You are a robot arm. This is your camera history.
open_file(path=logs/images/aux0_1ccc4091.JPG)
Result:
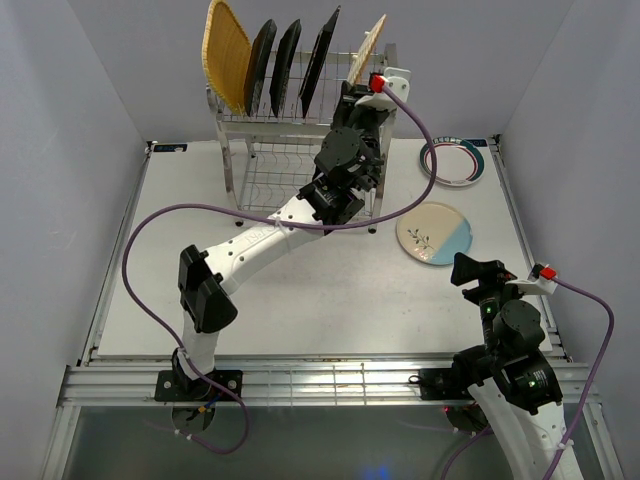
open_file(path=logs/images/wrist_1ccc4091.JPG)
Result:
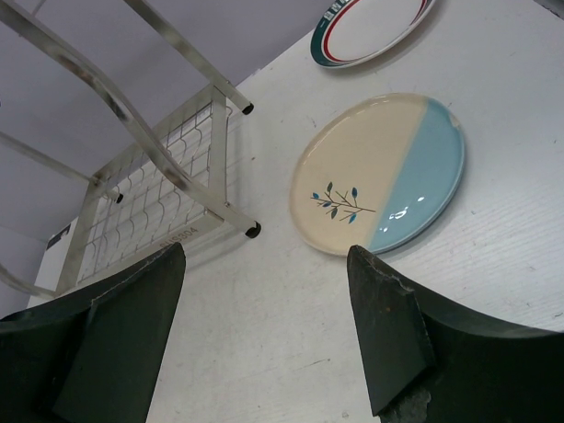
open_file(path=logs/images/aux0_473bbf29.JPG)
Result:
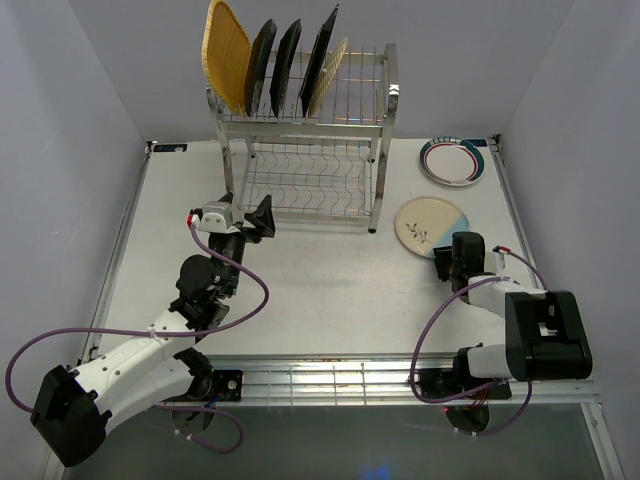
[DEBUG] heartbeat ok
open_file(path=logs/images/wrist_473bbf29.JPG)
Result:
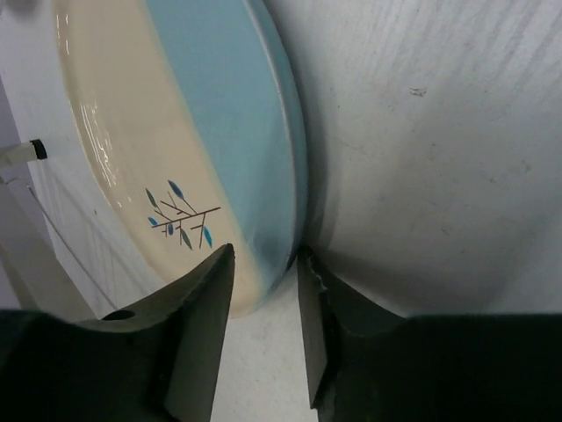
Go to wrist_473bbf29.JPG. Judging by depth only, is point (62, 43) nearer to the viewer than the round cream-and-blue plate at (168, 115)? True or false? False.
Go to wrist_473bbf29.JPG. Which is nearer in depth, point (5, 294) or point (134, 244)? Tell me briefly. Point (134, 244) is closer to the camera.
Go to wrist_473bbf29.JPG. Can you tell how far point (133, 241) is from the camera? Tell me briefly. 27.4 centimetres, roughly.
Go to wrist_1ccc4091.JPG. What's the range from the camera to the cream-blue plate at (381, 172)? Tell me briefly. I'd say 39.1 centimetres.
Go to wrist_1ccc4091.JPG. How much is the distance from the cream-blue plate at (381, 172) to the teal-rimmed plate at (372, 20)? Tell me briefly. It comes to 27.7 centimetres.
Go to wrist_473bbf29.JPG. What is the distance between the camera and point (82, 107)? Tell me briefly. 25.9 centimetres.
